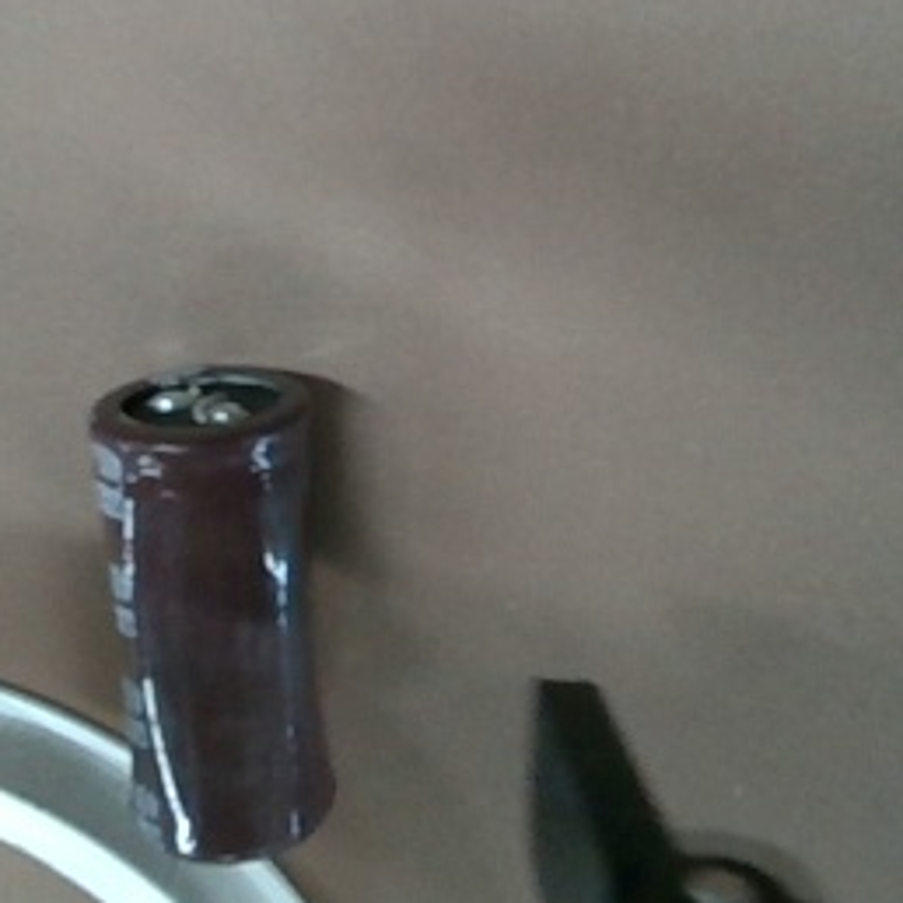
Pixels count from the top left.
Q: Jaw opening for the dark cylindrical capacitor near (208, 446)? Report lengths in centimetres. Digits only.
A: 2.5
Q: Sanity check: how long is the dark cylindrical capacitor near (208, 446) really? Report lengths in centimetres. Digits only.
A: 6.6
Q: From the camera, how far is the dark cylindrical capacitor near (208, 446)? Report lengths in centimetres. Digits only.
A: 17.3
